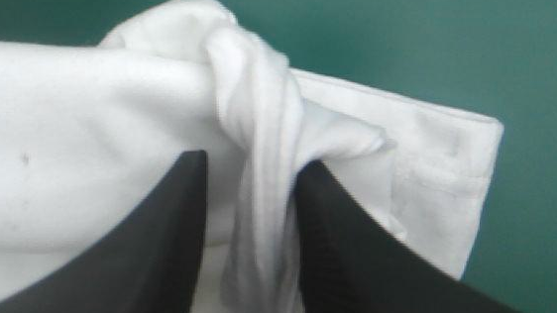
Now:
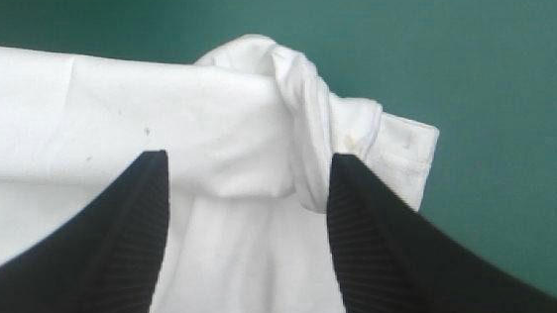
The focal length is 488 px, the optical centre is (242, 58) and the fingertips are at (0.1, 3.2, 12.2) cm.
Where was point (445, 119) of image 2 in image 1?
[511, 111]
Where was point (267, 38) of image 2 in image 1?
[213, 3]
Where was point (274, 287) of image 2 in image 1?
out of view
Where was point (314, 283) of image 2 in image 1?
out of view
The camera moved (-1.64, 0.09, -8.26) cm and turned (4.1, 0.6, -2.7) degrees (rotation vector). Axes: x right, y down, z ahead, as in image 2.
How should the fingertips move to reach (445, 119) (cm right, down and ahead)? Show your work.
In image 1: (511, 111)
Lens distortion: small
Without the rotation = (511, 111) rotated by (-4.1, -0.6, 2.7) degrees = (504, 159)
Disparity in x = 504 - 445 = 59 px
Pixels from centre = 504 - 242 = 262 px
Depth = (focal length × move right - pixels from centre × move ahead) / disparity = (488 × (-1.64) - 262 × (-8.26)) / 59 = (-800.32 - (-2164.12)) / 59 = 1363.8 / 59 = 23.1 cm
Right of the camera = (x - centre x) × depth / focal length = (445 - 242) × 23.1 / 488 = 9.6 cm
Down from the camera = (y - centre y) × depth / focal length = (119 - 58) × 23.1 / 488 = 2.9 cm
From the fingertips = (right, down, depth) - fingertips = (9.6, 2.9, 23.1) - (0.1, 3.2, 12.2) = (9.5, -0.3, 10.9) cm
Between the fingers? no
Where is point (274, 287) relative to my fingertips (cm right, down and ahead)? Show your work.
In image 1: out of view, so can't triangulate
Estimated depth ≈ 22.7 cm
Right of the camera = (x - centre x) × depth / focal length = (274 - 242) × 22.7 / 488 = 1.5 cm
Down from the camera = (y - centre y) × depth / focal length = (287 - 58) × 22.7 / 488 = 10.7 cm
From the fingertips = (right, down, depth) - fingertips = (1.5, 10.7, 22.7) - (0.1, 3.2, 12.2) = (1.4, 7.5, 10.5) cm
Between the fingers? no
